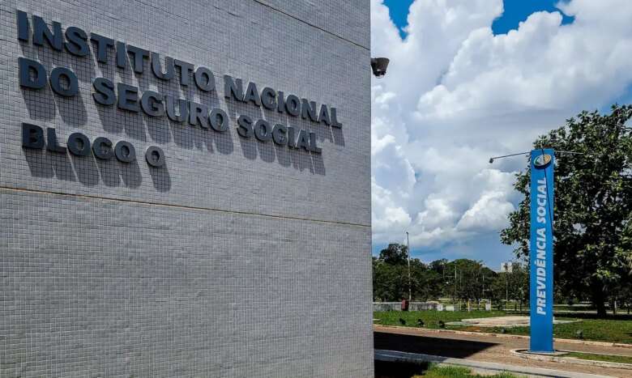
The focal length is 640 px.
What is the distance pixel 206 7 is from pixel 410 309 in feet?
137

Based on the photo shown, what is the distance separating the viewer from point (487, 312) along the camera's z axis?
49.6m

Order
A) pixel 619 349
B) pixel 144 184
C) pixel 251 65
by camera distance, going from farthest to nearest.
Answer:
1. pixel 619 349
2. pixel 251 65
3. pixel 144 184

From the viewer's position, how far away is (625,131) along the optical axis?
1494 inches

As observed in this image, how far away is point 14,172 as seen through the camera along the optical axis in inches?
340

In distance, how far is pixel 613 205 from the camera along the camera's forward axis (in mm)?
37500

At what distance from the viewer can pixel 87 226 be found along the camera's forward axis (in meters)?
9.38

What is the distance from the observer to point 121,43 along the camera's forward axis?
33.2 feet

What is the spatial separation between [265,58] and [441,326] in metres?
22.4

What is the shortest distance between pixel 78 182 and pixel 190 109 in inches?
97.3

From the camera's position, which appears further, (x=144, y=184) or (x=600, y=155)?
(x=600, y=155)

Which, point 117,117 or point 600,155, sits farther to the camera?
point 600,155

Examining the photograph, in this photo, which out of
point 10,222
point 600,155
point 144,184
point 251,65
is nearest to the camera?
point 10,222

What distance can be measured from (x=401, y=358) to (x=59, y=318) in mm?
11251

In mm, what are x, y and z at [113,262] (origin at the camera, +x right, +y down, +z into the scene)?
(-3048, 1112, 9648)

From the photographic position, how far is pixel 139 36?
10352mm

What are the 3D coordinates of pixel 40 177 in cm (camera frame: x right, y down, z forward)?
(-384, -16, 891)

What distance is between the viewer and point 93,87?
9.66m

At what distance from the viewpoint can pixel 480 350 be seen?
69.3 ft

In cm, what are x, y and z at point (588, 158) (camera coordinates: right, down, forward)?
(1614, -182, 3788)

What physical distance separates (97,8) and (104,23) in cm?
24

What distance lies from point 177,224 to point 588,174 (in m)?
32.7

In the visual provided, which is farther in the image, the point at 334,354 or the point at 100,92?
the point at 334,354
